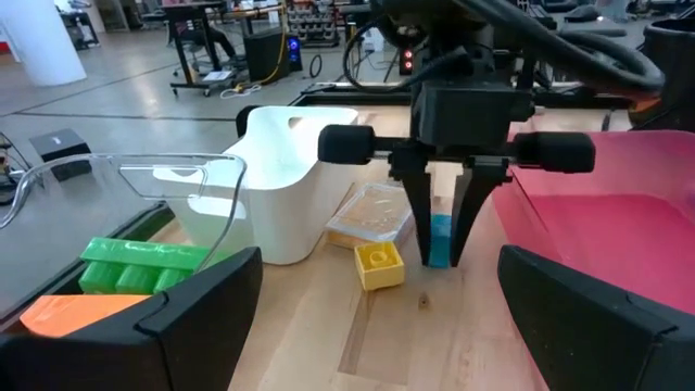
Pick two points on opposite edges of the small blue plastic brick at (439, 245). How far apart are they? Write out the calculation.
Physical size: about 4.4 cm
Opposite edges: (439, 267), (441, 213)
Size in pixels = sqrt((441 - 439)^2 + (267 - 213)^2) = 54 px
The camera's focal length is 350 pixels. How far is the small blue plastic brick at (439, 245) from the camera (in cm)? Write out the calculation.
Distance = focal length * physical size / size in pixels = 350 * 4.4 / 54 = 28.5 cm
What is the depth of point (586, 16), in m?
1.017
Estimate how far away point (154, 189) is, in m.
0.281
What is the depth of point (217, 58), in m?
3.951
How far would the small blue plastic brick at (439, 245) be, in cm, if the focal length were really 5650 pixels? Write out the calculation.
Distance = focal length * physical size / size in pixels = 5650 * 4.4 / 54 = 460.4 cm
